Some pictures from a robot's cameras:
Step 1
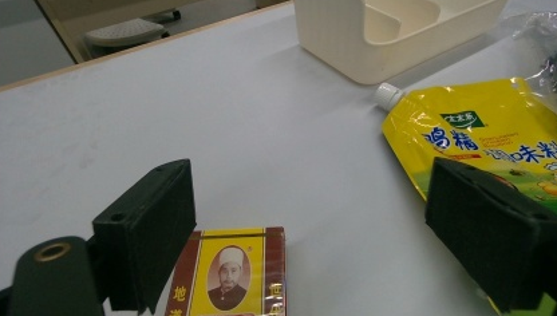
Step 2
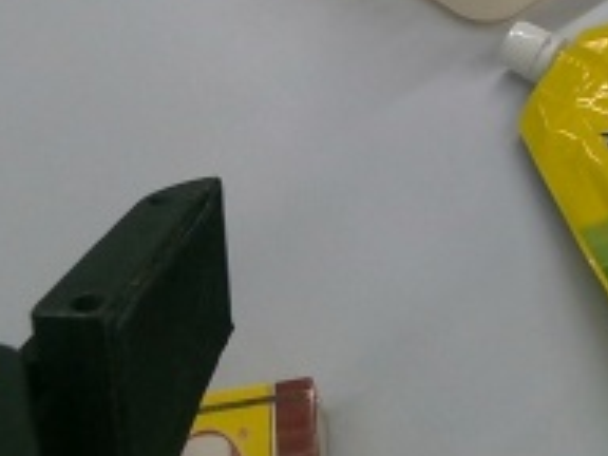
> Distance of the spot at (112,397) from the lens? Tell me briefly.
About 2.8 inches.
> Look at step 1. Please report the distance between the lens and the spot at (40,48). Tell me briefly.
Roughly 42.7 inches.
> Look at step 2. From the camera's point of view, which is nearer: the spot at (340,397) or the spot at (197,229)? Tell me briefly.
The spot at (197,229) is nearer the lens.
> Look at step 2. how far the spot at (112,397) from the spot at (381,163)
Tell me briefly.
Approximately 7.9 inches.
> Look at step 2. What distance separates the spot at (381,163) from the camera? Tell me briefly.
Roughly 10.3 inches.
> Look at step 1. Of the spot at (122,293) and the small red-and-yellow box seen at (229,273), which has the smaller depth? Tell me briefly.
The spot at (122,293), I think.
